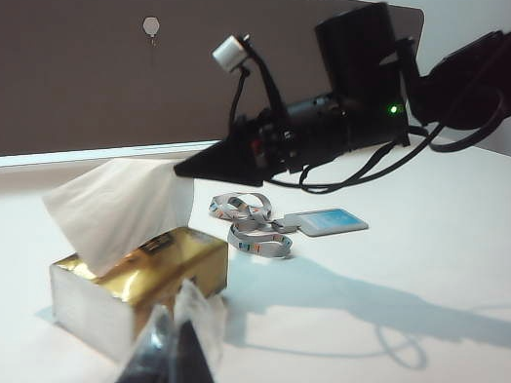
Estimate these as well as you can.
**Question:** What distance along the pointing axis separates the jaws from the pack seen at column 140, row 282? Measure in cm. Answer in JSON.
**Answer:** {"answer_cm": 18.9}

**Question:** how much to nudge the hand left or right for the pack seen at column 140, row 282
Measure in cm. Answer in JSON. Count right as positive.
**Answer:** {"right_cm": -5.2}

